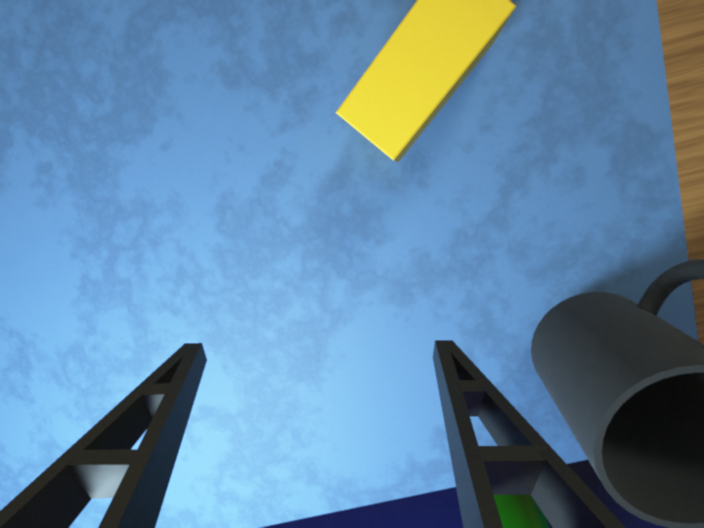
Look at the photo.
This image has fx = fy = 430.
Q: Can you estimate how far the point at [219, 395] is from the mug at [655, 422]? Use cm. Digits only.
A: 27.3
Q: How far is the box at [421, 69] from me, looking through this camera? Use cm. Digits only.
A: 19.0
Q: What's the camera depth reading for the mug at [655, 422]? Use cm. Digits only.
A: 23.3
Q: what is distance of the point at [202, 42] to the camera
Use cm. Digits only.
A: 25.9
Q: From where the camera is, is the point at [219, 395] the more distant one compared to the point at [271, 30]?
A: Yes.
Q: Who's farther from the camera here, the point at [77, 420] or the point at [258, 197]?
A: point at [77, 420]
